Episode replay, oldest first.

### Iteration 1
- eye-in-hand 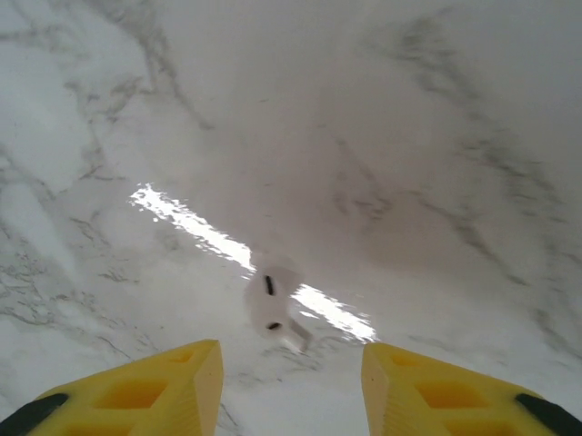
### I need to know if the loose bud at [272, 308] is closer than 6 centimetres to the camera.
No

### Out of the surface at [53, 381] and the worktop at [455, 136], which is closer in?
The worktop at [455, 136]

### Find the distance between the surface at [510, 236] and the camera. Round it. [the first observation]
11 centimetres


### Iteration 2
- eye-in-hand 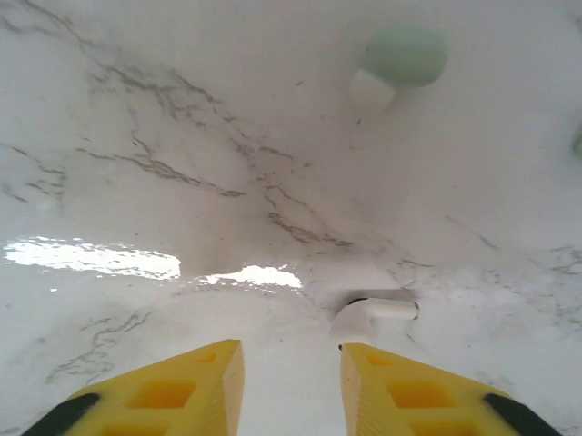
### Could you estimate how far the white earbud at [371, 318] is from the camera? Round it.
13 centimetres

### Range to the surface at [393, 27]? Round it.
10 centimetres

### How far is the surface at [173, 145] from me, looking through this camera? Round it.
10 centimetres


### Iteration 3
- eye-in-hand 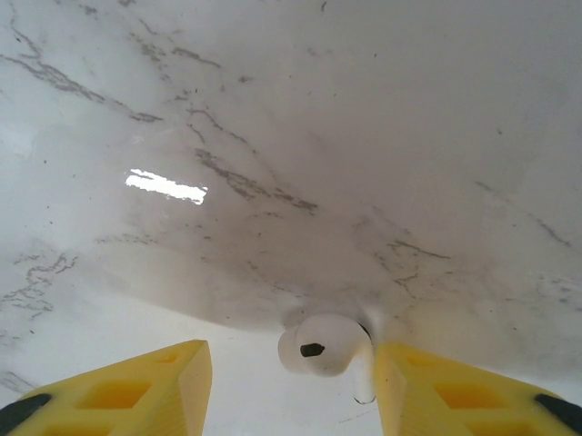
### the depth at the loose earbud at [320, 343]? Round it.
9 centimetres


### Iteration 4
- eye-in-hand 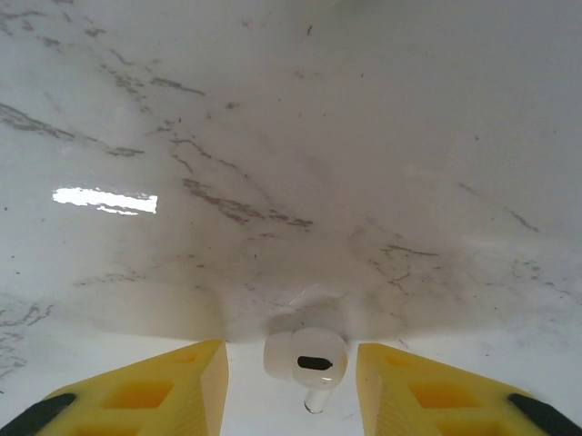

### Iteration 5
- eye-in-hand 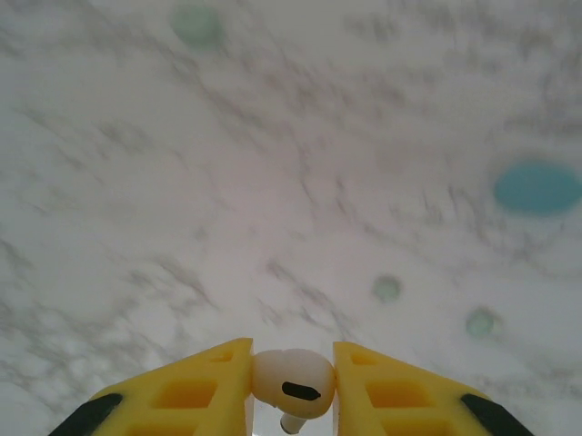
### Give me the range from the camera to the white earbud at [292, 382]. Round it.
7 centimetres

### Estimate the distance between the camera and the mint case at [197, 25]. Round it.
43 centimetres

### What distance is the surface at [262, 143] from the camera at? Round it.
38 centimetres

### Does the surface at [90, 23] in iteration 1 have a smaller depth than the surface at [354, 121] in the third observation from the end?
No


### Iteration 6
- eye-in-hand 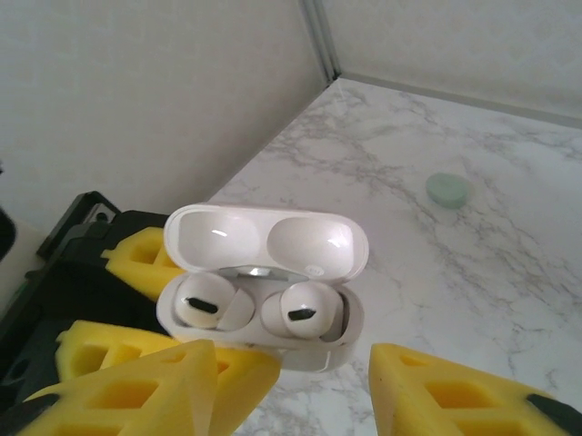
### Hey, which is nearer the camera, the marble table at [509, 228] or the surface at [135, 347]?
The surface at [135, 347]

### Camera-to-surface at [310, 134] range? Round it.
73 centimetres

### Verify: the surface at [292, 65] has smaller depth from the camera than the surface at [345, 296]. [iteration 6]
No

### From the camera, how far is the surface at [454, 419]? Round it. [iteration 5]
6 centimetres

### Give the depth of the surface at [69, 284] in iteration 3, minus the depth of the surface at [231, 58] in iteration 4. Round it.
4 centimetres

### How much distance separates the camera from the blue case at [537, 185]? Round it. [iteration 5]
28 centimetres

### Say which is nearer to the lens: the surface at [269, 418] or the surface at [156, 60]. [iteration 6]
The surface at [269, 418]

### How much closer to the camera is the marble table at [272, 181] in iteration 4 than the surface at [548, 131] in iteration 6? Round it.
46 centimetres

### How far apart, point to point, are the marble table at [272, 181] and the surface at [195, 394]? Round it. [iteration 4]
4 centimetres

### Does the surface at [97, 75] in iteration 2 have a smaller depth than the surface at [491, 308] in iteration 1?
Yes

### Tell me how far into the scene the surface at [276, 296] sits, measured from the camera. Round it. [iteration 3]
9 centimetres

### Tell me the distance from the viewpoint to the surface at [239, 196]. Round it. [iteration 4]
8 centimetres

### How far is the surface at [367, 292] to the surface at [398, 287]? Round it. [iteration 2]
1 centimetre

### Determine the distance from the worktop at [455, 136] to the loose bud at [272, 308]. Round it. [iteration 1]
8 centimetres

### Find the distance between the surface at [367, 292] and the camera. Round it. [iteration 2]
13 centimetres

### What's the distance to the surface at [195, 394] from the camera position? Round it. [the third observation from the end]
7 centimetres

